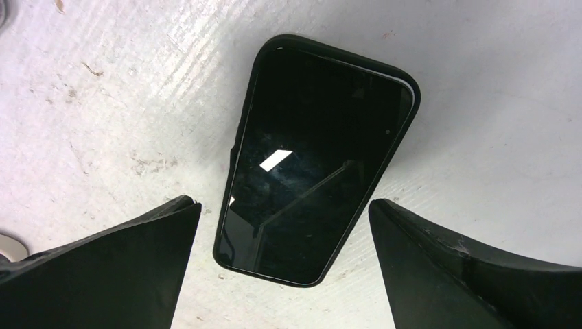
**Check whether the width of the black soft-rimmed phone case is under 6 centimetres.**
no

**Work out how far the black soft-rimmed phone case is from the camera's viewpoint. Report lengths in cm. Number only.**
12

